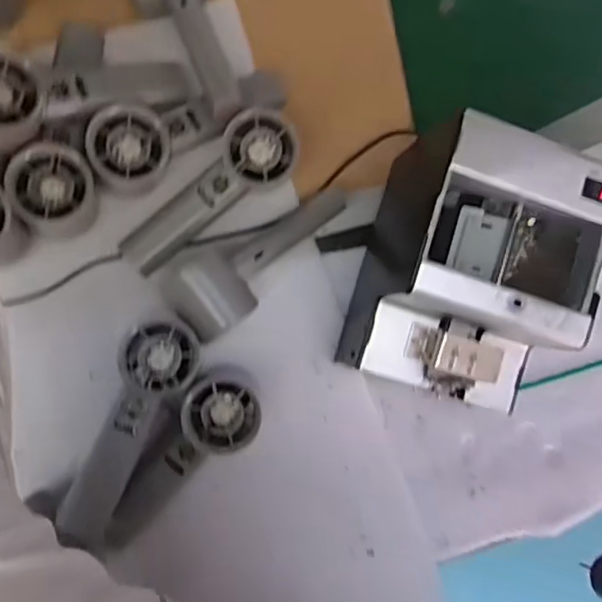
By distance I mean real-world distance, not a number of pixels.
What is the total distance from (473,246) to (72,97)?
299mm

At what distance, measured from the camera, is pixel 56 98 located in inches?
16.22

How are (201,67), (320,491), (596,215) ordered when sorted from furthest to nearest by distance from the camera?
(320,491) → (201,67) → (596,215)

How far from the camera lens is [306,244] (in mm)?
496

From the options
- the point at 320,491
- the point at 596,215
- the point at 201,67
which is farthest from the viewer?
the point at 320,491

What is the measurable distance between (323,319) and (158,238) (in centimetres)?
14.9

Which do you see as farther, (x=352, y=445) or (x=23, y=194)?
(x=352, y=445)

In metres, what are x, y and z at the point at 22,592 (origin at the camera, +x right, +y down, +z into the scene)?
(-0.098, 0.102, 0.209)

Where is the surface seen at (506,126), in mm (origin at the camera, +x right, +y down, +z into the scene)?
(131, -112, 378)

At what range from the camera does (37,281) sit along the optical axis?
0.446 m

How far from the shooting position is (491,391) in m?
0.443

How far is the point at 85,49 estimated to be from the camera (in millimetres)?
463

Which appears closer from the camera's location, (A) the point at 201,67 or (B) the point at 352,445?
(A) the point at 201,67

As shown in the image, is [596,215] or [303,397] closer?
[596,215]

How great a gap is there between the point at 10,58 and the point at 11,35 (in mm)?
88

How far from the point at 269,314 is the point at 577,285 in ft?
0.765

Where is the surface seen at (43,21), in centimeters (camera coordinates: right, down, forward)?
(-20.6, -22.3, 47.5)

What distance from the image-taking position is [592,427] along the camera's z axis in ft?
1.753

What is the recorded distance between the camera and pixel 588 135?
16.69 inches

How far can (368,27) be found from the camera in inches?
20.18

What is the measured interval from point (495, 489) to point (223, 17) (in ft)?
1.524

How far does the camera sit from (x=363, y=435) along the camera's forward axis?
19.37 inches

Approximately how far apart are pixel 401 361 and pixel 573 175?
17.0 centimetres
